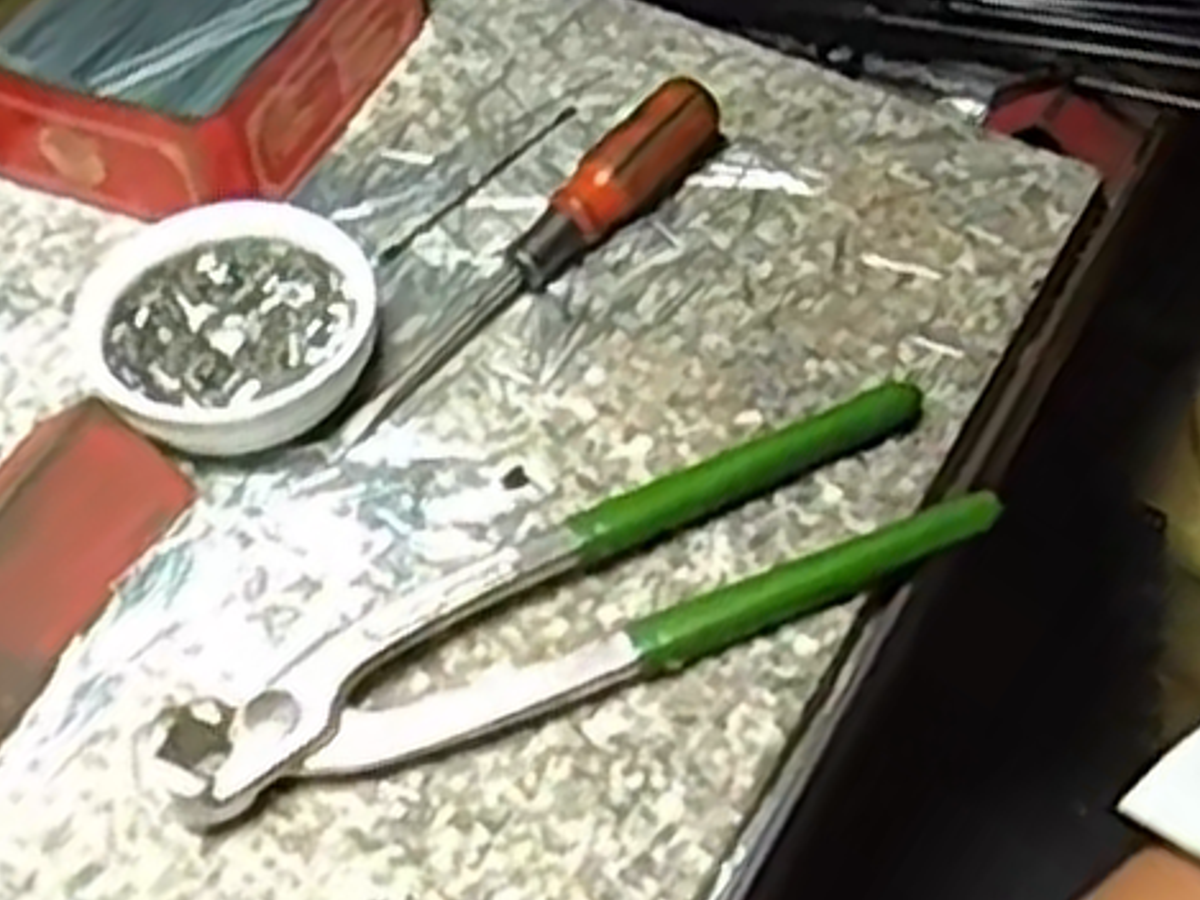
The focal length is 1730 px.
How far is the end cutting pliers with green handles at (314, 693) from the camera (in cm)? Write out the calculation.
Edge pixels: (188, 828), (988, 499)
Physical size across the line of sight ~ 20.3 cm
Size in the image = sqrt((988 - 188)**2 + (828 - 499)**2) = 865 px
Distance from the camera = focal length * physical size / size in the image = 1730 * 20.3 / 865 = 40.6 cm
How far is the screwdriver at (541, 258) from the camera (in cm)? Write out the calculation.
Edge pixels: (339, 454), (708, 88)
Physical size across the line of sight ~ 14.3 cm
Size in the image = sqrt((708 - 339)**2 + (454 - 88)**2) = 520 px
Distance from the camera = focal length * physical size / size in the image = 1730 * 14.3 / 520 = 47.6 cm
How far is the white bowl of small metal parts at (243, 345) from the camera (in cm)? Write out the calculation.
Edge pixels: (71, 328), (379, 328)
Physical size across the line of sight ~ 8.0 cm
Size in the image = 379 - 71 = 308 px
Distance from the camera = focal length * physical size / size in the image = 1730 * 8.0 / 308 = 44.9 cm
